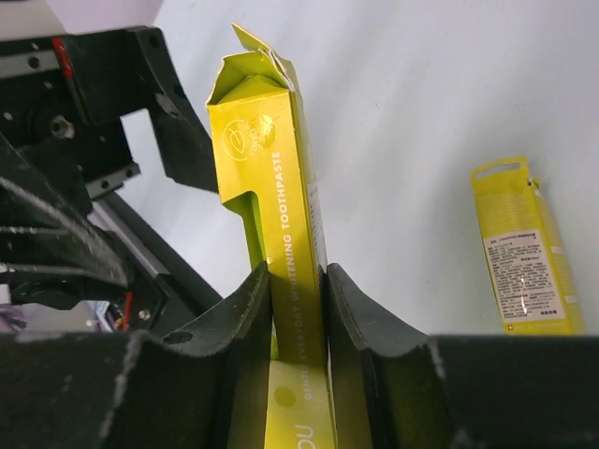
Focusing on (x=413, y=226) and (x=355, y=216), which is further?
(x=355, y=216)

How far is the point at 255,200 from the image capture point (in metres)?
0.127

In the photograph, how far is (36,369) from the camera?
3.2 centimetres

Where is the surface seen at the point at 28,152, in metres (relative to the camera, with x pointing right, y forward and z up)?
(-0.148, 0.195, 0.040)

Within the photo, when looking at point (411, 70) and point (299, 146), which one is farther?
point (411, 70)

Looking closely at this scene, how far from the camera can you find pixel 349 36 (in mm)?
382

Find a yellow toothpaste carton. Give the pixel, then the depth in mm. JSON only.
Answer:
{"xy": [271, 158], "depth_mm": 119}

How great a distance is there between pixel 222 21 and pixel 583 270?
0.531 metres

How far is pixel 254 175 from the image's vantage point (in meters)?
0.121

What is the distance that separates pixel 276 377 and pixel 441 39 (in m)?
0.319

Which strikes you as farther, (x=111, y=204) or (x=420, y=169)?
(x=111, y=204)

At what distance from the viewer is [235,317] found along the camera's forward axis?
3.41 inches

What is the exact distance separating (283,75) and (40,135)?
6.55 inches

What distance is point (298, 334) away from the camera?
0.127 m

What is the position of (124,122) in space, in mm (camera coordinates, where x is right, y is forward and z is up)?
(-321, 651, 189)

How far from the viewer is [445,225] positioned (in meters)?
0.288

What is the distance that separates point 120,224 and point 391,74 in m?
0.461

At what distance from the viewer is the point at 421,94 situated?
0.322m
